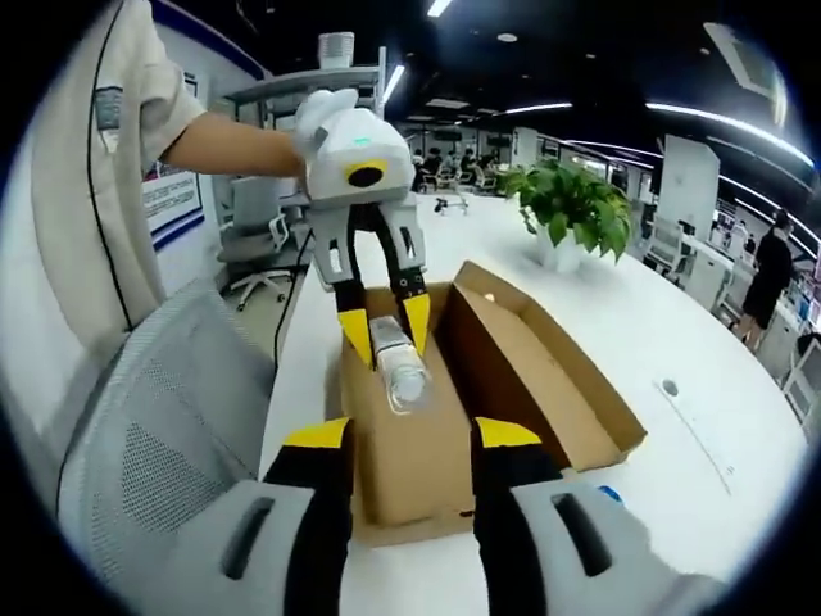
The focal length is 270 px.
> Let's figure out how wide the bottle is.
(A) 0.5 inches
(B) 1.0 inches
B
> Who is nearer to the camera, the bottle or the potted plant?
(A) the bottle
(B) the potted plant
A
